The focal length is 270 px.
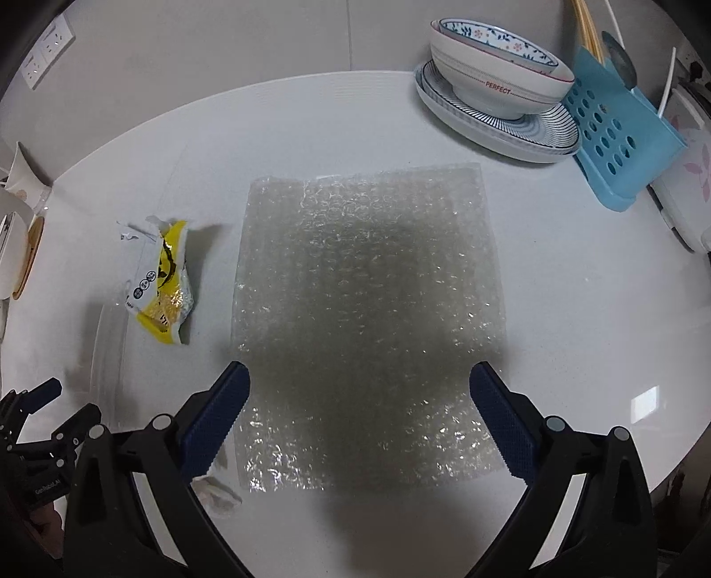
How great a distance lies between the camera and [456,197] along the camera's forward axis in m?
0.20

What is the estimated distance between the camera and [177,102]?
0.861 feet

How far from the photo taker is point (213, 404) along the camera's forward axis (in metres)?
0.07

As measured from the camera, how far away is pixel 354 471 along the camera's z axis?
14.2cm

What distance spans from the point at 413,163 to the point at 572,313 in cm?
18.0

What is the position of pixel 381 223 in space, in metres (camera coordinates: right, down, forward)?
(0.014, -0.048, 0.193)

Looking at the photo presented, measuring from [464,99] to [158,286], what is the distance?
31.1 centimetres

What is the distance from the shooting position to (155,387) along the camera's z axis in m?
0.16

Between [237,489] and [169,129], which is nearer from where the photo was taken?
[237,489]

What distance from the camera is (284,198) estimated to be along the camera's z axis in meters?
0.20

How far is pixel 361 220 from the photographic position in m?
0.20

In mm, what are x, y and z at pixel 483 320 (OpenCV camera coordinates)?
(81, 20, 169)

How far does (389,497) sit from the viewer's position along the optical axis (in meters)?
0.14

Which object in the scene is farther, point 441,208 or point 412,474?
point 441,208

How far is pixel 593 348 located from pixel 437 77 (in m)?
0.30

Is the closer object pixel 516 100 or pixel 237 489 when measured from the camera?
pixel 237 489

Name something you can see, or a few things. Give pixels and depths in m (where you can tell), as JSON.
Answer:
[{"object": "snack packet", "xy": [162, 285], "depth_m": 0.161}, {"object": "bubble wrap sheet", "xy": [369, 285], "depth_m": 0.179}, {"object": "tissue", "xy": [218, 494], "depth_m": 0.127}, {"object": "rice cooker", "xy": [685, 187]}, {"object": "blue utensil holder", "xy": [618, 129]}]

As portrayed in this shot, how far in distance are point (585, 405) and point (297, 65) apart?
1.523ft
